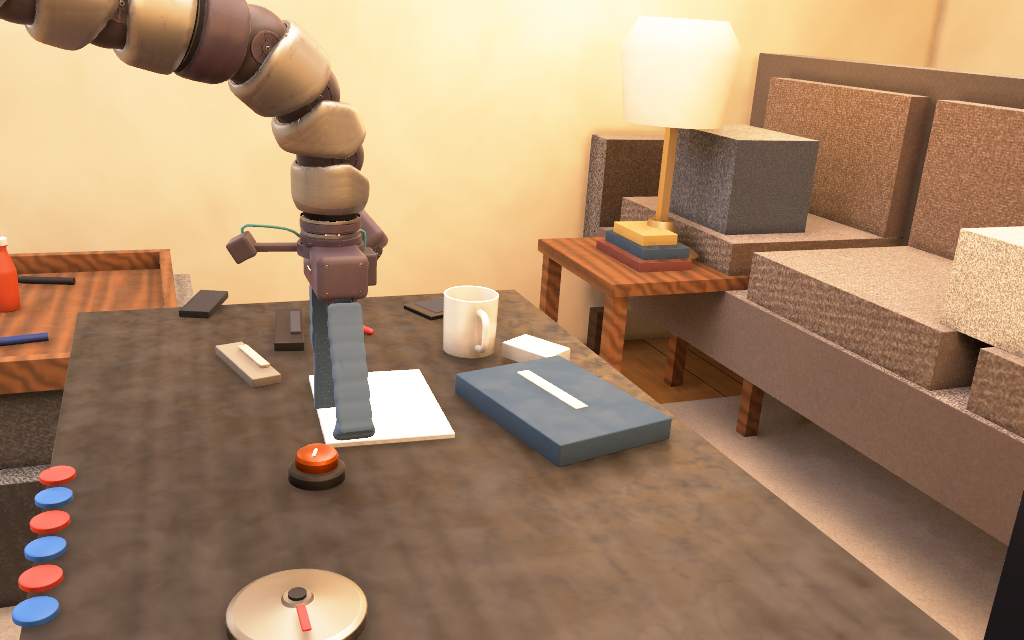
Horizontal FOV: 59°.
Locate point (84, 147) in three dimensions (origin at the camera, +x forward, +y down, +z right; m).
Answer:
(2.852, -0.538, -1.334)

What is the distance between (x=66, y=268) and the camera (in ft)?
8.436

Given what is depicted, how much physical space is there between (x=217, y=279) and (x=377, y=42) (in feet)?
3.187

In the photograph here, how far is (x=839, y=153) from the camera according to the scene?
3071 mm

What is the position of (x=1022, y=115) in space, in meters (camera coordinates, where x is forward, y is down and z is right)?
(2.423, -0.542, 1.353)

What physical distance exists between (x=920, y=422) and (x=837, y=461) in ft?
2.658

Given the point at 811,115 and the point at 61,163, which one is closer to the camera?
the point at 61,163

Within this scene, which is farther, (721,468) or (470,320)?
(470,320)

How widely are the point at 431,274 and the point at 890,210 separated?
159.4 centimetres

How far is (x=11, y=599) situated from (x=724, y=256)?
6.680 ft

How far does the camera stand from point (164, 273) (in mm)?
2443

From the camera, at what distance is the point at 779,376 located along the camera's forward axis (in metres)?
2.505

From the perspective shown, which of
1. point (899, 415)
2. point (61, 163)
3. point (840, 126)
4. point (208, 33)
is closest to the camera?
point (208, 33)

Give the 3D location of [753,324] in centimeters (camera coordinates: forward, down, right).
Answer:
(260.0, 1.3, 68.7)

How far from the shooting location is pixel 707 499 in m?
1.043

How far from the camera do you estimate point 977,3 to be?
3699 mm

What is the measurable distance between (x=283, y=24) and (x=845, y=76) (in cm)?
271.4

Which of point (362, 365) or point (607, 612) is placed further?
point (362, 365)

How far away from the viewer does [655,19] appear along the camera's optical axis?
2.603 meters

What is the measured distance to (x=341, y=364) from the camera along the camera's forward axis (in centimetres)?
90.8

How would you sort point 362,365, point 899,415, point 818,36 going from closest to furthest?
point 362,365, point 899,415, point 818,36

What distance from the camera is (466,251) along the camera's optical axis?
3433 millimetres

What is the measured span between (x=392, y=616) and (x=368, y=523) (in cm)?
15.8
